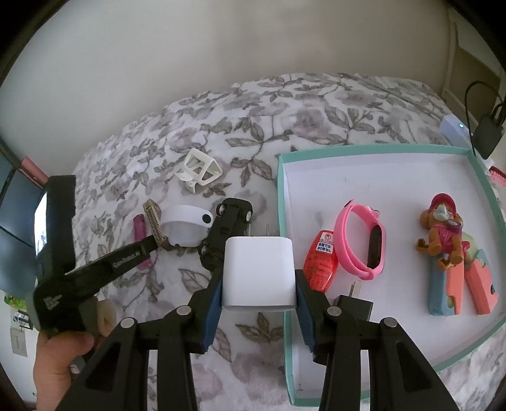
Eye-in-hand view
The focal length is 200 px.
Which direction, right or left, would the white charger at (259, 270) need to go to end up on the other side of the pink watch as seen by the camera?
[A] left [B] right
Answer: [B]
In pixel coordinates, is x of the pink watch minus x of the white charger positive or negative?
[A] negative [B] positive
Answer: [B]
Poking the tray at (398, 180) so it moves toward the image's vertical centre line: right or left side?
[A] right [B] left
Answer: [A]
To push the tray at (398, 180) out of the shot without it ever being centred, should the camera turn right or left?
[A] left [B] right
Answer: [A]
